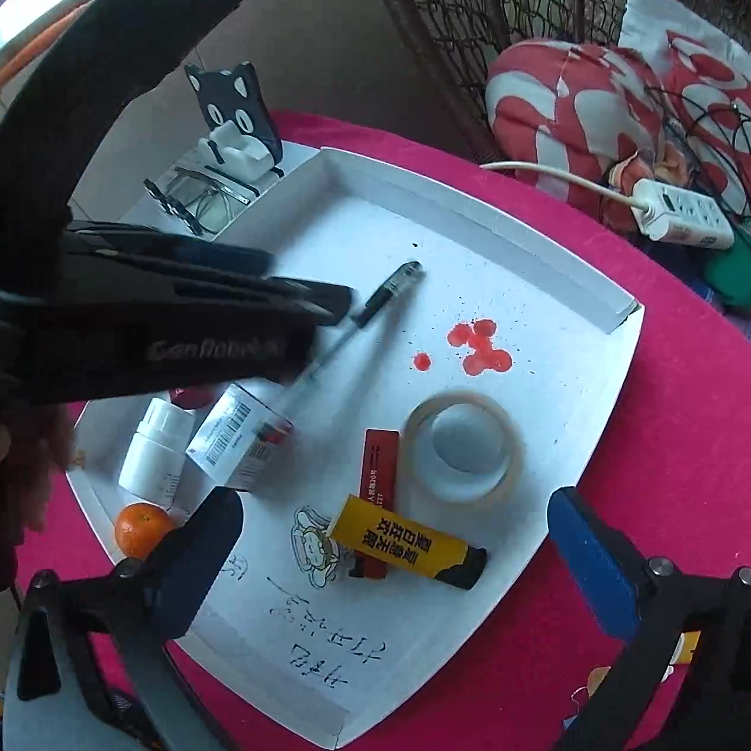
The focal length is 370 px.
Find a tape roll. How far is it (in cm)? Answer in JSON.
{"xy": [462, 447], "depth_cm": 19.2}
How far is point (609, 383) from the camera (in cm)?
16.6
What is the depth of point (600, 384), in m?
0.181
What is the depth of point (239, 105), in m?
0.204
